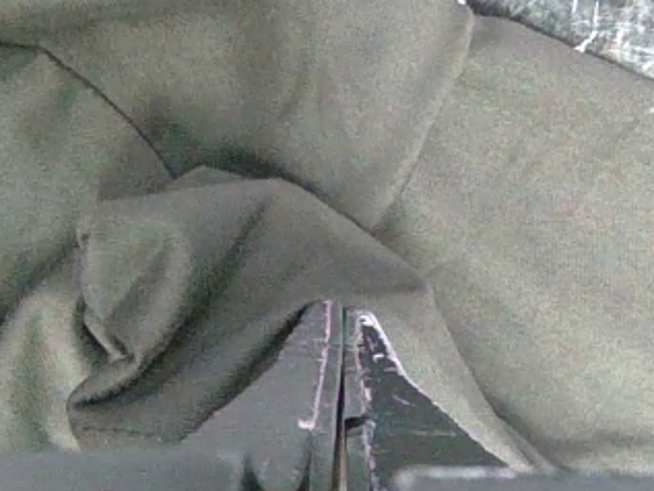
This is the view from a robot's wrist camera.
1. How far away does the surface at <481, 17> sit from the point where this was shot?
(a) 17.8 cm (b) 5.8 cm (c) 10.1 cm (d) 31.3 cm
a
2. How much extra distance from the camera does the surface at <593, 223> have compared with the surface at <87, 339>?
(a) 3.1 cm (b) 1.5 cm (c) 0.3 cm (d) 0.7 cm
a
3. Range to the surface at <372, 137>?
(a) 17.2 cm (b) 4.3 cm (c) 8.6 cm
a
